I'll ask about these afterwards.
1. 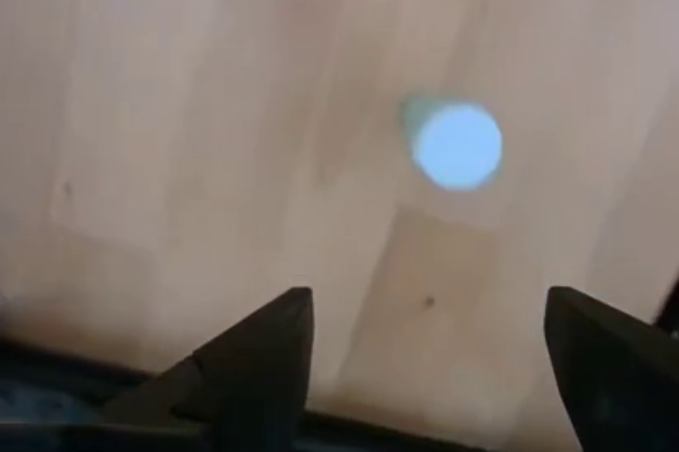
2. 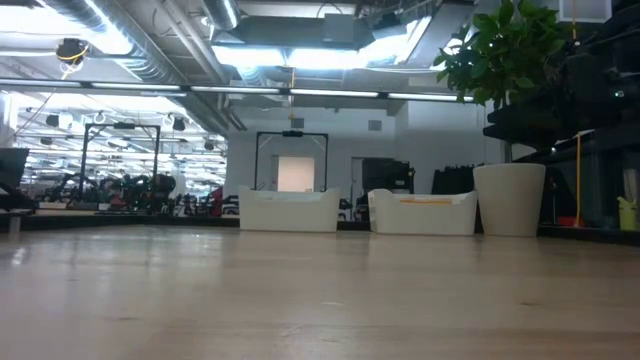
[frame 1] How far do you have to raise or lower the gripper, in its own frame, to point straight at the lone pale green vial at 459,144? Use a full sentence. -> On the wrist cam picture, the lone pale green vial at 459,144 is away from where the fingers aim, vertically, by 2.0 centimeters up.
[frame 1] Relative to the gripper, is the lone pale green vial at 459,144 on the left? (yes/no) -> No.
